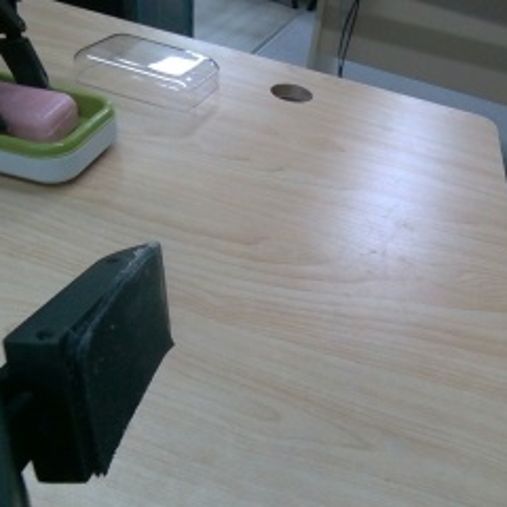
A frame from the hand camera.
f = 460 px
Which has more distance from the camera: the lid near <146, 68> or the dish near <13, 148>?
Comparing the lid near <146, 68> and the dish near <13, 148>, the more distant object is the lid.
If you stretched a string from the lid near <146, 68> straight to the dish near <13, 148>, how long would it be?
The 3D distance between the lid near <146, 68> and the dish near <13, 148> comes to 180 mm.
